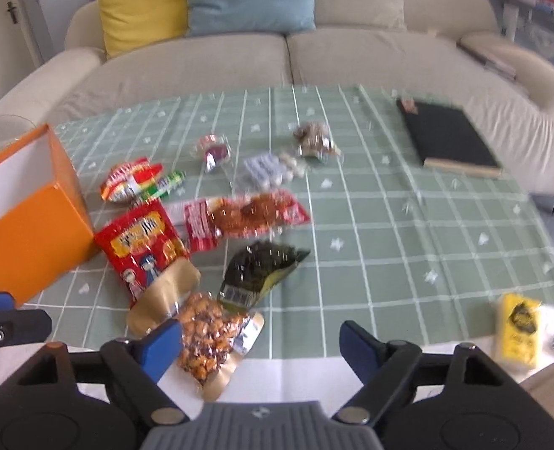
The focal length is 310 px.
Relative to the camera, is pixel (366, 234) farther off than pixel (333, 142)? Answer in JSON.
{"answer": false}

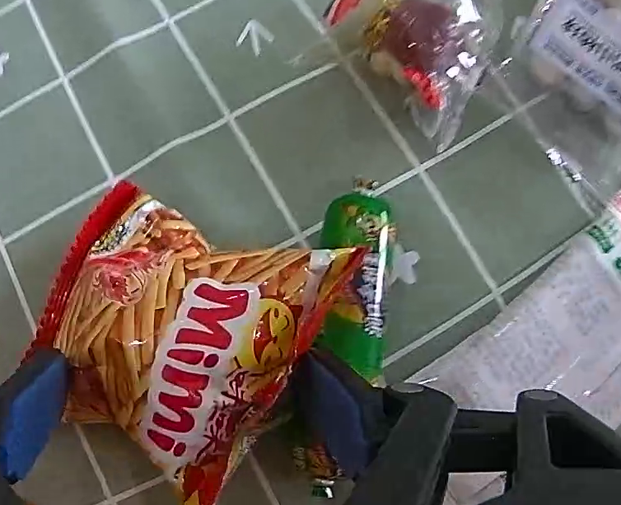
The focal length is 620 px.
Relative to the camera, is pixel (280, 290) farther off than pixel (216, 143)? Answer in JSON.
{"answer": false}

